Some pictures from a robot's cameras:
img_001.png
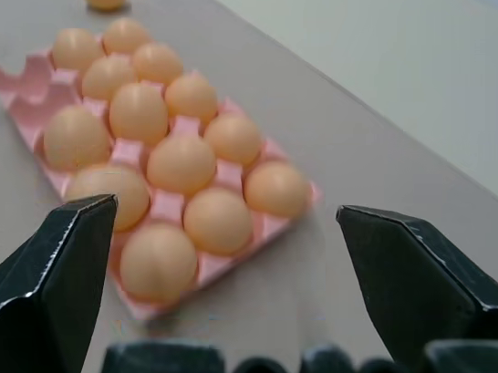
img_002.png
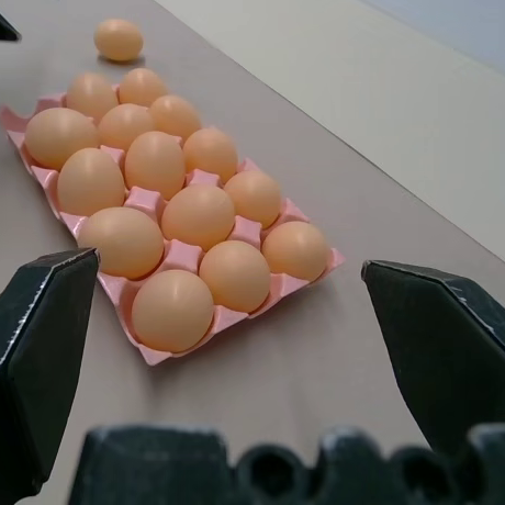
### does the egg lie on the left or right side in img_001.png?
left

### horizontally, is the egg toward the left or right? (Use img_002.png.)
left

